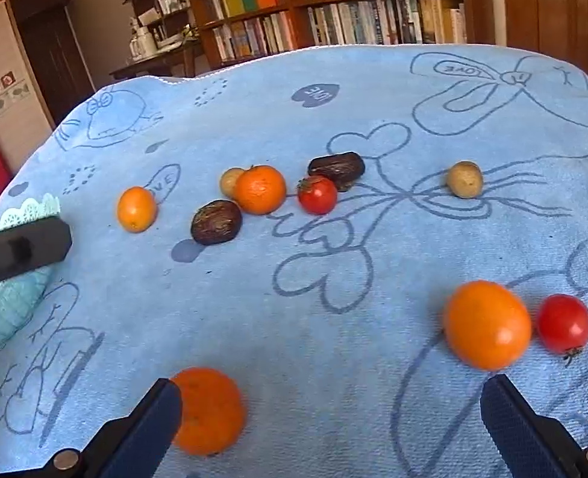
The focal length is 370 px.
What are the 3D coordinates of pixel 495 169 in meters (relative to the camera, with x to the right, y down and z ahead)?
(0.154, -0.057, 0.253)

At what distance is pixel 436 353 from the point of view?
15.8cm

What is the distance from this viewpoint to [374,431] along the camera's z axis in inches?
5.41

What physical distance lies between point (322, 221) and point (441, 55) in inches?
15.06

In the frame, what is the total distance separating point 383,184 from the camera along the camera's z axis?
27.1 cm

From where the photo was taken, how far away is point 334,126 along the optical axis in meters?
0.36

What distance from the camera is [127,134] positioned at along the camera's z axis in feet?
1.82

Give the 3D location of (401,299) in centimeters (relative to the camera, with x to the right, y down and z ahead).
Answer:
(5.6, 3.2, 18.7)

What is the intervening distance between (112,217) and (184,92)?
13.93 inches

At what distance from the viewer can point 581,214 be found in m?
0.19

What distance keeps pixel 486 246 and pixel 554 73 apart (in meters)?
0.35

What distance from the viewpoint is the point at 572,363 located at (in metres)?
0.13

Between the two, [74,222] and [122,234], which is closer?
[122,234]

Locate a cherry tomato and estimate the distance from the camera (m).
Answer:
[563,324], 0.127 m

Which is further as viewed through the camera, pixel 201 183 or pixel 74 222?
pixel 74 222

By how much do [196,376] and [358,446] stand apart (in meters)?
0.08

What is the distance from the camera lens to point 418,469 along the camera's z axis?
4.68 inches

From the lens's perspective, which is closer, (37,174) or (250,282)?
(250,282)
